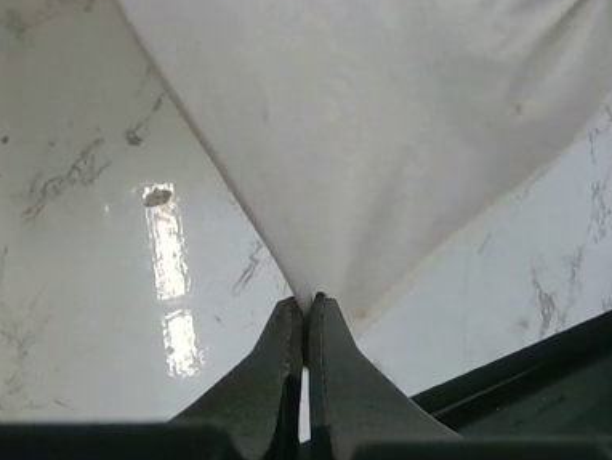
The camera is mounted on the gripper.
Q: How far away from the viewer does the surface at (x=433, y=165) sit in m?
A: 0.312
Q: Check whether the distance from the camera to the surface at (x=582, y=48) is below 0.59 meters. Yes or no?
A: yes
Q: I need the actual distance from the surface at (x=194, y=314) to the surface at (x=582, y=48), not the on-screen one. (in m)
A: 0.256
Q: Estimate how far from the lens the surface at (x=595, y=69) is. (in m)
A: 0.359
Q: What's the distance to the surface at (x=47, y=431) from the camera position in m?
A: 0.034
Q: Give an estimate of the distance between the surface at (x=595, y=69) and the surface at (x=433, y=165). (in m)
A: 0.129
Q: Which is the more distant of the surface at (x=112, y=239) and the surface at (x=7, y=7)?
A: surface at (x=112, y=239)
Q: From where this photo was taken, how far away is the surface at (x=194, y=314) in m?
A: 0.270
